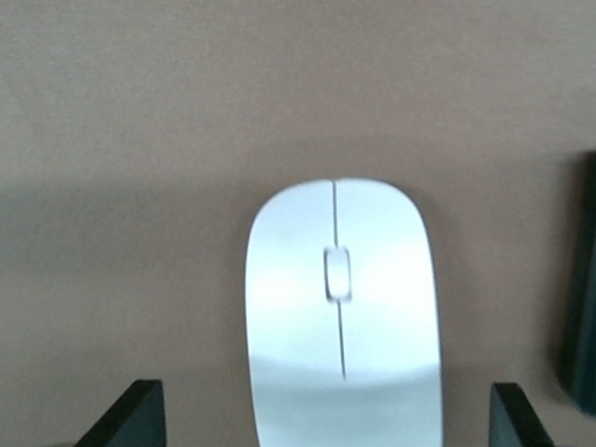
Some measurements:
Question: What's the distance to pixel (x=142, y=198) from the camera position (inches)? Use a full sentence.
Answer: The camera sees pixel (x=142, y=198) at a depth of 7.3 inches.

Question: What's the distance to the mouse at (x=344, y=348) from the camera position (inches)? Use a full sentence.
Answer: The camera sees the mouse at (x=344, y=348) at a depth of 6.2 inches.

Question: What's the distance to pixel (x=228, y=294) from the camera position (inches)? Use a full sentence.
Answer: The camera sees pixel (x=228, y=294) at a depth of 7.3 inches.

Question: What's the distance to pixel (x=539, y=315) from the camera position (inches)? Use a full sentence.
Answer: The camera sees pixel (x=539, y=315) at a depth of 6.8 inches.

